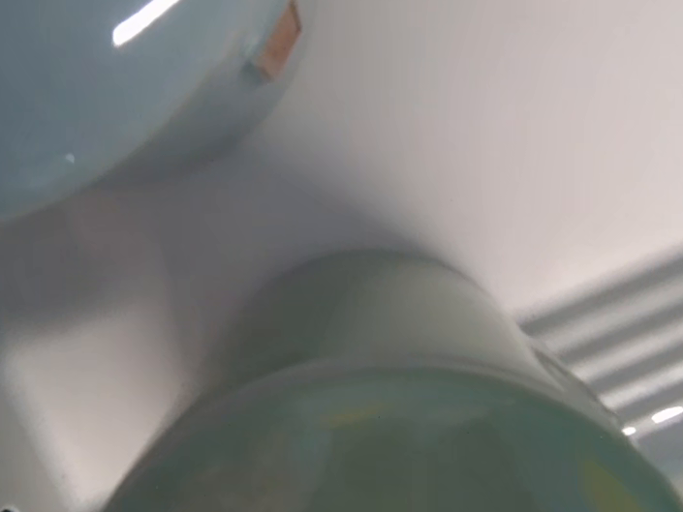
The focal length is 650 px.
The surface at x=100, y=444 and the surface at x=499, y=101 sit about 11.6cm from each other.
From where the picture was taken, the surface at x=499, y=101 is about 14.0cm away.
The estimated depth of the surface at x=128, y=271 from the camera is 14.8cm.
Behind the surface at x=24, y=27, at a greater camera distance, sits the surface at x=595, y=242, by 9.1cm.
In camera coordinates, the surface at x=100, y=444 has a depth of 15.5cm.
